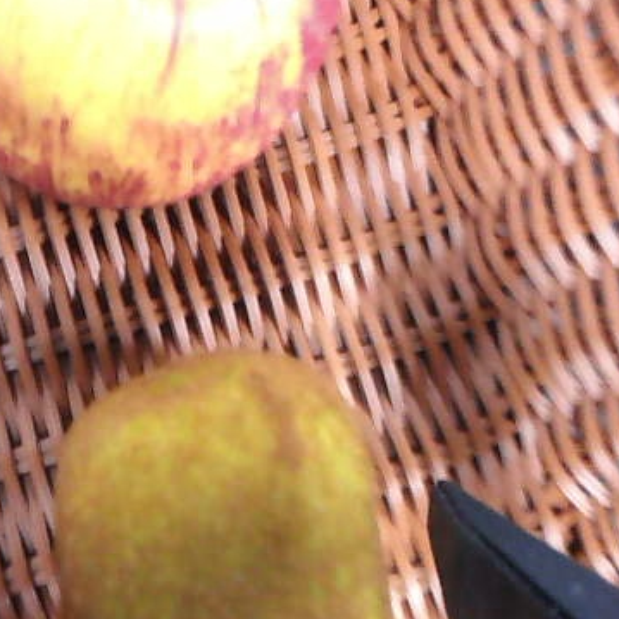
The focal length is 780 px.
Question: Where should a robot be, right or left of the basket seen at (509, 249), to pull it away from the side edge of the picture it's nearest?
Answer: left

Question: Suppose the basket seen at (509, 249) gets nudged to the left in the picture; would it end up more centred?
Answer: yes

